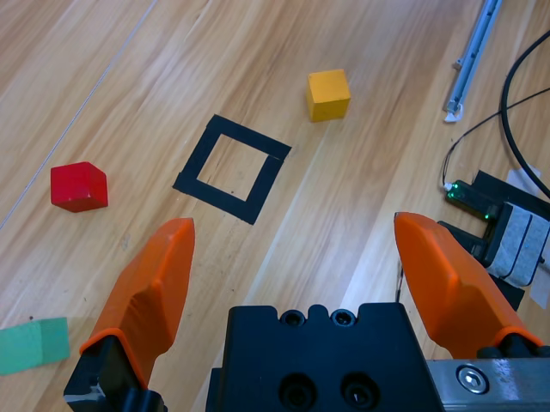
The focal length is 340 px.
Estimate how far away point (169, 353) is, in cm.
34.0
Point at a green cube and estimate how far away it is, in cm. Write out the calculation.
Position in the image: (33, 346)
Opposite edges: (27, 323), (38, 366)
Size in pixels = √((38 − 27)² + (366 − 323)²) = 44 px
Real size ≈ 4.1 cm
Distance = focal length × real size ÷ size in pixels = 340 × 4.1 ÷ 44 = 31.7 cm
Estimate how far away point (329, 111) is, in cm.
38.2
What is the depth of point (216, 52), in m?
0.43
